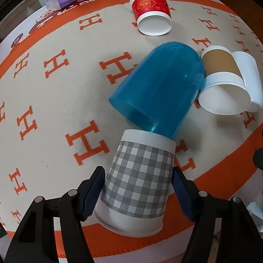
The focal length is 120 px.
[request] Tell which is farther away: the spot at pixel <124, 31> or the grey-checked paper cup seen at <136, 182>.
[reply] The spot at pixel <124, 31>.
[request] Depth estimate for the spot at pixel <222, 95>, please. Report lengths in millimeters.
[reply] About 124 mm.
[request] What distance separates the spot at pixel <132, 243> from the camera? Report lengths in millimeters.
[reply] About 134 mm.
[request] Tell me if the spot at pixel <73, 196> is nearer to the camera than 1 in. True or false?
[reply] False.
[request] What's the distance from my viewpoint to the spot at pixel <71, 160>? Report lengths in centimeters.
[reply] About 14.4 cm.
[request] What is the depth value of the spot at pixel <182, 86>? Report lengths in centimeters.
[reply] About 9.8 cm.
